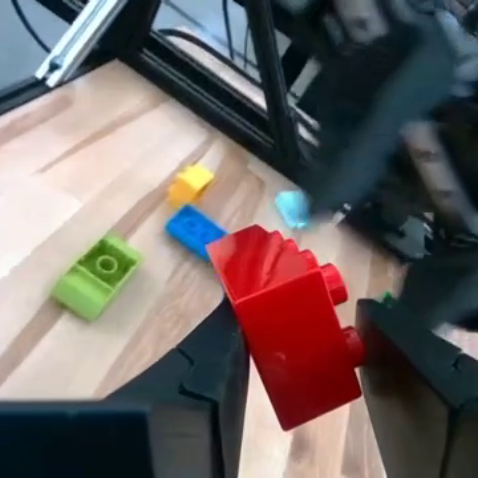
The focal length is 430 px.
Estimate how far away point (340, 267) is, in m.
0.458
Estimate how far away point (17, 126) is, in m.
0.346
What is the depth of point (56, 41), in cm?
43.6
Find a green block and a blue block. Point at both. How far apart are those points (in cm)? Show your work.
Green block: pixel (88, 286), depth ~ 27.3 cm
Blue block: pixel (191, 227), depth ~ 36.5 cm
Gap in the image plane ~ 6.4 cm
Depth gap = 36.5 - 27.3 = 9.2 cm
Straight-line distance = sqrt(gap in the image plane**2 + depth gap**2) = sqrt(6.4**2 + 9.2**2) = 11.2 cm
